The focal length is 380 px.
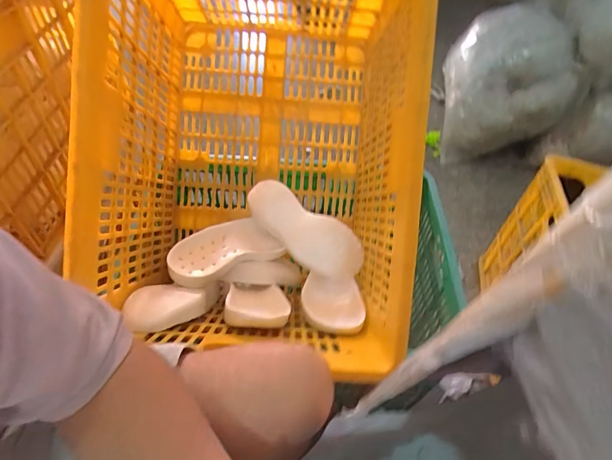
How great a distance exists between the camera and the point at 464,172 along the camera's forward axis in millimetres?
1736

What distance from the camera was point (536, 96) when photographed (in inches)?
58.07

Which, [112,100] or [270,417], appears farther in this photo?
[112,100]

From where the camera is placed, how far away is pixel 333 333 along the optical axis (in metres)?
0.665

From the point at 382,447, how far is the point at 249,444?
0.927ft

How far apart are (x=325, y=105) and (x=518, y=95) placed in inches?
38.96

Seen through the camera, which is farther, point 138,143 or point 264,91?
point 264,91

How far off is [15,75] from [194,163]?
0.371m

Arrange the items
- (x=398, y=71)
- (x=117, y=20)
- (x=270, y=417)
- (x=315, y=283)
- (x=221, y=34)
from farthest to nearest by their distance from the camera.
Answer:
(x=221, y=34) → (x=315, y=283) → (x=398, y=71) → (x=117, y=20) → (x=270, y=417)

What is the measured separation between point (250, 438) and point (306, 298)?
0.440 meters

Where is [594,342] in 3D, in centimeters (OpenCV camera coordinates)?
(8.8, 3.4, 11.8)

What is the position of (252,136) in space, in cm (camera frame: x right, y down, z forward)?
(-12.8, -22.2, 91.1)

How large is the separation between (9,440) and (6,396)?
0.131 meters

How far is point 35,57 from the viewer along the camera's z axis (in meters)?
0.628

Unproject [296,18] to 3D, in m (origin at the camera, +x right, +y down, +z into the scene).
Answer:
(-0.022, -0.486, 0.880)

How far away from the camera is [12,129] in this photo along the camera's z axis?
1.939 feet

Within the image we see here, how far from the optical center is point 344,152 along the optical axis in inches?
37.18

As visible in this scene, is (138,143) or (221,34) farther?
(221,34)

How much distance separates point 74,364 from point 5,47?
21.99 inches

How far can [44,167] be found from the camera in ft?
2.219

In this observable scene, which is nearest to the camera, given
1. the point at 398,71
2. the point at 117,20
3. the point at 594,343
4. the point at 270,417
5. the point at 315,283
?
the point at 594,343

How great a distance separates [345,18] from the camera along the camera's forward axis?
85.9cm

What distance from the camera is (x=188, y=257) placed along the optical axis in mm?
763
